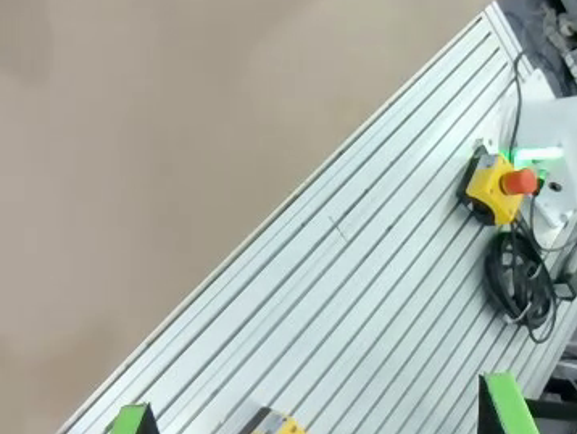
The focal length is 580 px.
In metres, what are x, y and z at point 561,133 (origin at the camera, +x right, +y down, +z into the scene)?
(0.413, -0.130, 0.818)

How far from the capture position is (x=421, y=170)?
2.599 ft

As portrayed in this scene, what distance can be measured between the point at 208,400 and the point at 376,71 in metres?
0.38

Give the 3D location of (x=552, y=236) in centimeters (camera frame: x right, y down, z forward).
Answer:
(44.1, 3.0, 91.4)

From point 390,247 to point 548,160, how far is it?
0.31 metres

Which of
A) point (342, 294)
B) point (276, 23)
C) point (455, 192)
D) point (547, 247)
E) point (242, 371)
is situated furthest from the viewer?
point (547, 247)

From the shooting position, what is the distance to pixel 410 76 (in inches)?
23.67

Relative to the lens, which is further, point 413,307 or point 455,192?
point 455,192

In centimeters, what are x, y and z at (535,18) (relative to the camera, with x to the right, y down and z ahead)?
(105.4, -86.2, 226.8)

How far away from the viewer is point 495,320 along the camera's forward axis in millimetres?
861

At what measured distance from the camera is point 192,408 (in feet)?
1.93

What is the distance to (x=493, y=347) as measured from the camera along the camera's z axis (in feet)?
2.81

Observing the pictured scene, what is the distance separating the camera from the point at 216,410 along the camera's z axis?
60.4cm

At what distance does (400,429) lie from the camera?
741 millimetres

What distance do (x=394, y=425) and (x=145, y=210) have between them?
0.48m

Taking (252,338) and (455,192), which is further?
(455,192)

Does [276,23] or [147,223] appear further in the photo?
[276,23]

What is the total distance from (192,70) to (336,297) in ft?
1.14

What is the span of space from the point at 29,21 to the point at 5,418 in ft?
0.94

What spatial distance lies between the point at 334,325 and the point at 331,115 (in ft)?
0.90

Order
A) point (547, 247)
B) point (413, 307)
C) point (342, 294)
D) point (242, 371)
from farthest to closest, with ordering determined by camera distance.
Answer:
1. point (547, 247)
2. point (413, 307)
3. point (342, 294)
4. point (242, 371)

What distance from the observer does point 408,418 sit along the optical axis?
75.2 cm

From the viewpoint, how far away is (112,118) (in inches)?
16.79
